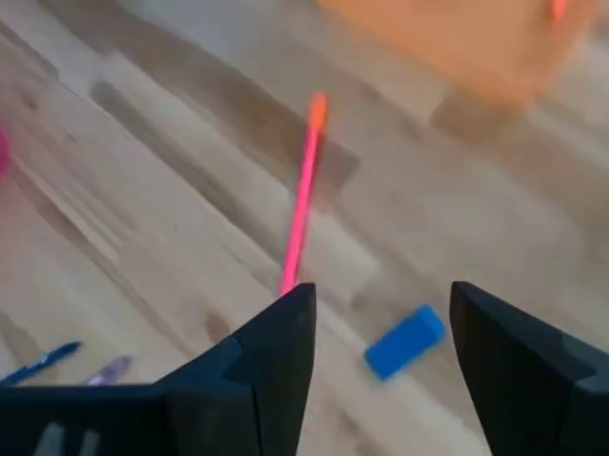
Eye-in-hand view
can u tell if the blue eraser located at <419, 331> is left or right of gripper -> right
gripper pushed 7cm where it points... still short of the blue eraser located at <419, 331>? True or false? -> true
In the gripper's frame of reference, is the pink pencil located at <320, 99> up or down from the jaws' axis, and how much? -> up 1.6in
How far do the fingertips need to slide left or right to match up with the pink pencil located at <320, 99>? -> left 1.2in
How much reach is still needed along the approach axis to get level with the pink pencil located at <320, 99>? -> ~7.6in
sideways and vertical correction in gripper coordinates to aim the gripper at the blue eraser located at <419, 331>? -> right 1.2in, down 3.5in
